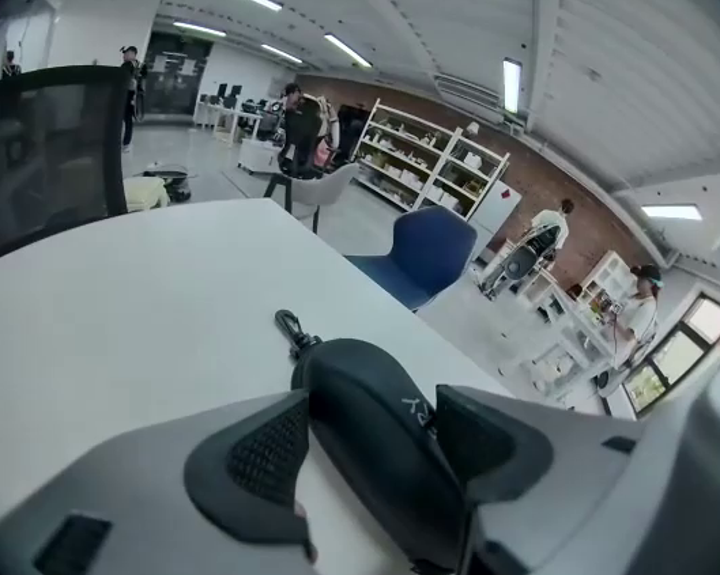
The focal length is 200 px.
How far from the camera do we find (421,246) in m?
1.007

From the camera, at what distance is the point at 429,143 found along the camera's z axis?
11.070 ft

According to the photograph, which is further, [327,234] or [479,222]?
[479,222]

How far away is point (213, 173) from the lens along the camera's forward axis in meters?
2.167

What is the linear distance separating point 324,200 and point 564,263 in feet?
13.969

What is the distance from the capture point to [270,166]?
8.670ft

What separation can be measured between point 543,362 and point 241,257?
2.894 metres

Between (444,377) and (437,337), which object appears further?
(437,337)

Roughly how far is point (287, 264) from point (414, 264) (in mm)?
898

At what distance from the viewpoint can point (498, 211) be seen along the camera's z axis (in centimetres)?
294.5

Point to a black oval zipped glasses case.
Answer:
[373, 419]

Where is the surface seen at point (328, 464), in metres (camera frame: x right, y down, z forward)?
(-0.023, 0.119, 0.113)

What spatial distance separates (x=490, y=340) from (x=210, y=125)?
24.624 ft

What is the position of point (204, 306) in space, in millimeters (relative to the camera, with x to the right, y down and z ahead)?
(-136, 16, 158)

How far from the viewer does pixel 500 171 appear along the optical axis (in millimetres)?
2822

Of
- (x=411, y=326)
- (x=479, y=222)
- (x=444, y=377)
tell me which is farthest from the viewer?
(x=479, y=222)

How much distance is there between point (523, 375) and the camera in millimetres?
1564

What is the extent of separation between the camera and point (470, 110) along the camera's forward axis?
288.5cm
